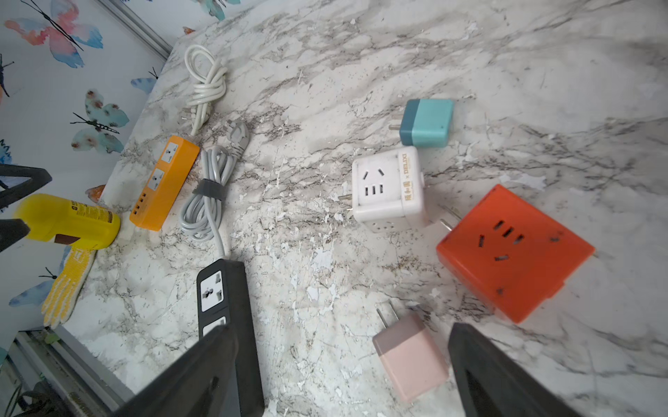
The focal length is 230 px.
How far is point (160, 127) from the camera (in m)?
0.54
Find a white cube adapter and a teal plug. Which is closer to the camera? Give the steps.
White cube adapter: at (388, 178), depth ~ 19.4 cm
Teal plug: at (423, 129), depth ~ 23.0 cm
Compare the depths: 19.4 < 23.0
Answer: white cube adapter
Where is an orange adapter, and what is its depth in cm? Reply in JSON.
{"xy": [511, 254], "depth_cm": 14.0}
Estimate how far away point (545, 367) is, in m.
0.16
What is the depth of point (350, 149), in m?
0.29
